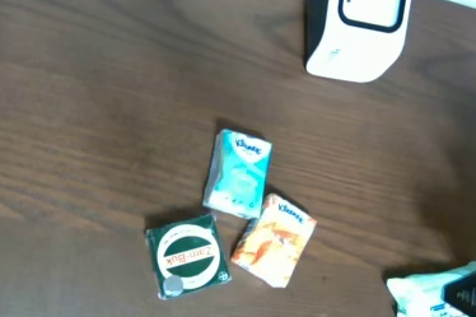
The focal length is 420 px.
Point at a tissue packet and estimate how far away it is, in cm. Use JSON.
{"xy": [237, 178], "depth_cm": 37.5}
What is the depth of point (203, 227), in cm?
37.0
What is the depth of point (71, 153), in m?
0.381
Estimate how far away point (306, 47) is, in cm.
46.0
